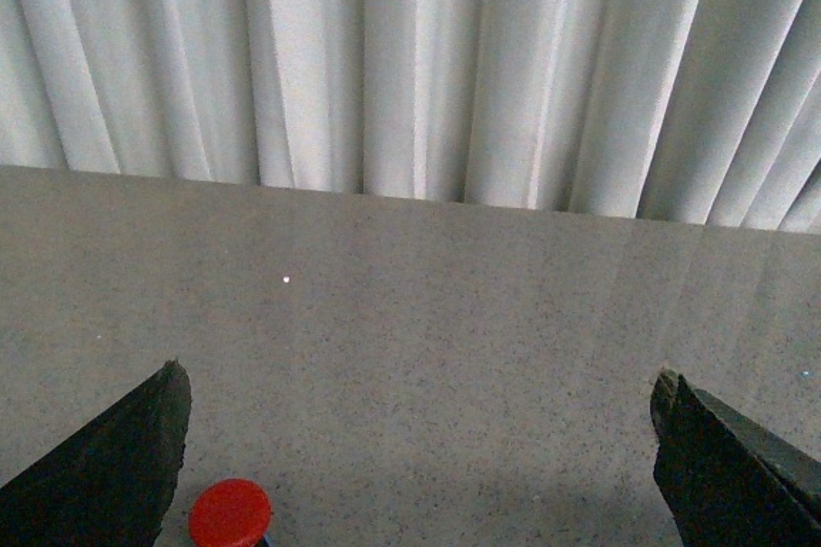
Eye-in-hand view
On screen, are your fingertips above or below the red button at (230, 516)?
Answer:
Above
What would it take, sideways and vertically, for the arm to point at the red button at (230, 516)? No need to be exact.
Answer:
Left: 70 mm / down: 161 mm
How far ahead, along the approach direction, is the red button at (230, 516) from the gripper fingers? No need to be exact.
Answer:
90 mm
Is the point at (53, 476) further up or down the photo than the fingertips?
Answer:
Down
